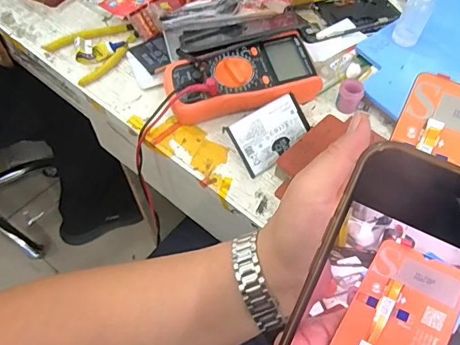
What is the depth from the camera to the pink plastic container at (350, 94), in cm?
51.8
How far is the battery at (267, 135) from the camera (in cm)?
47.5
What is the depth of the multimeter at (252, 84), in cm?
50.8
